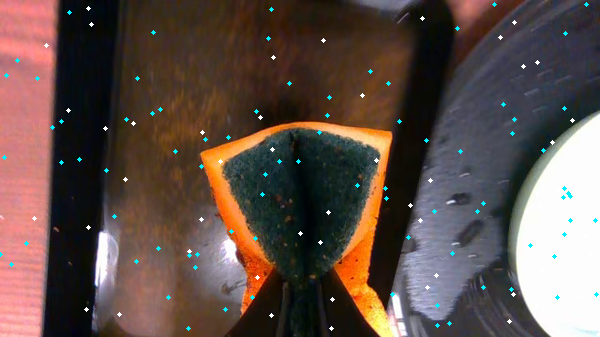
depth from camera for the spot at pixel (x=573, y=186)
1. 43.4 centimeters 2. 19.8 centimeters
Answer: 2
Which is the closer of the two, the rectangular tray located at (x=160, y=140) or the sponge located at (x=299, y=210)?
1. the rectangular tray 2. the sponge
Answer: 2
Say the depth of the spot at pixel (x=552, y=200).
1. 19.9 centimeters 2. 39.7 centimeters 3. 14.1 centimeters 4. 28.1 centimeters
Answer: 1
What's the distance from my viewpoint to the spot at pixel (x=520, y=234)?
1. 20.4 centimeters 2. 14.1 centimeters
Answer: 1
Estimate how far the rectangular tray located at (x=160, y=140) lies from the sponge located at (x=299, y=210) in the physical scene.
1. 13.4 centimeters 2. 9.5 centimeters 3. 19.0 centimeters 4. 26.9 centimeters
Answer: 1
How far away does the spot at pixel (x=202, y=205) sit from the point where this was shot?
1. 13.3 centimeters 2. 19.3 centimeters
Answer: 2
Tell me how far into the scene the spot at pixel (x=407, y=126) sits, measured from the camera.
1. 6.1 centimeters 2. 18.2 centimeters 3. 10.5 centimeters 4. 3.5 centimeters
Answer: 2
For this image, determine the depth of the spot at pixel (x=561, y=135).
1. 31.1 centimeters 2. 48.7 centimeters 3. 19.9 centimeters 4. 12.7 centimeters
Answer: 3
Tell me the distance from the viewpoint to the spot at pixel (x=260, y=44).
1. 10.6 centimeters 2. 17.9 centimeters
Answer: 2
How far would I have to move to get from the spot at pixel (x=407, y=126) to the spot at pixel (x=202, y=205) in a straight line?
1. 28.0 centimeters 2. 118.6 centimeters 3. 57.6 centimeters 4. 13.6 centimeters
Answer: 4
